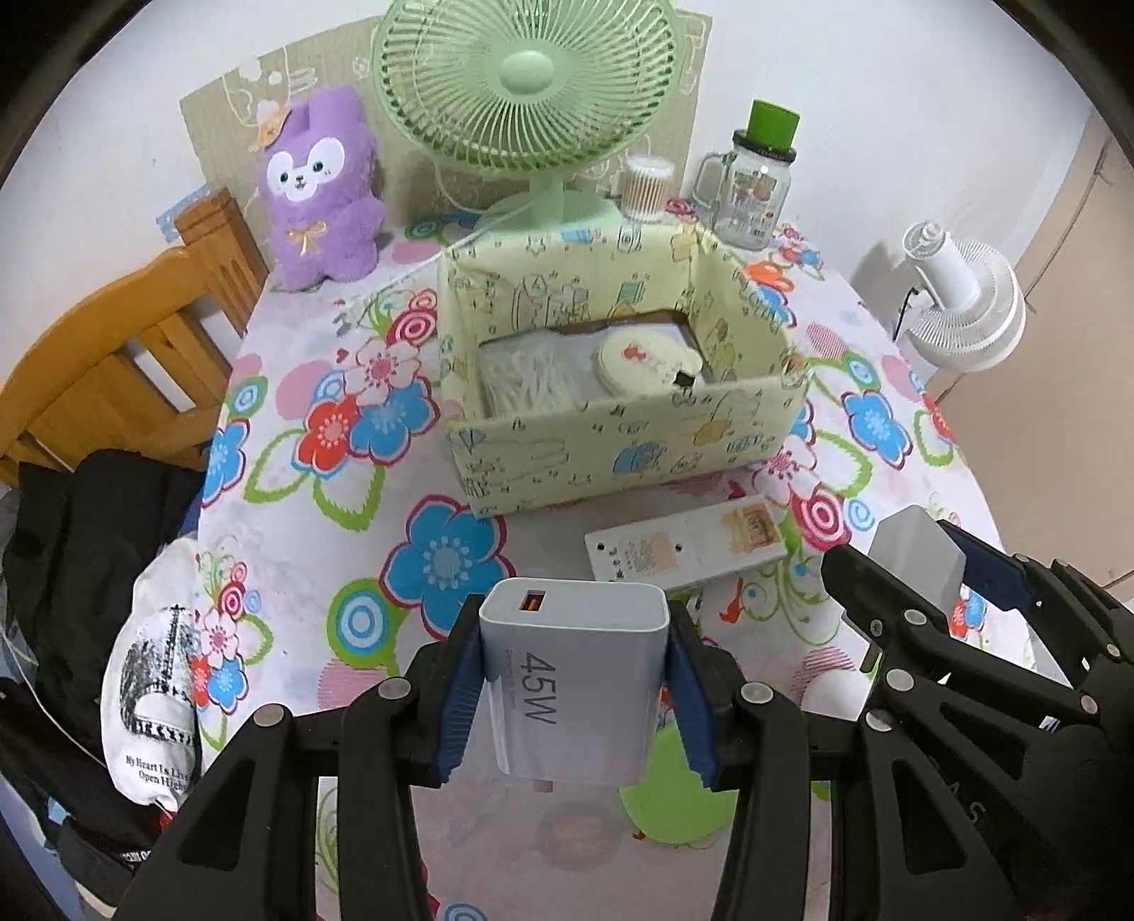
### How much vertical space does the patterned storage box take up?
9.9 cm

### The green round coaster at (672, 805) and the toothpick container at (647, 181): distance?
56.1 cm

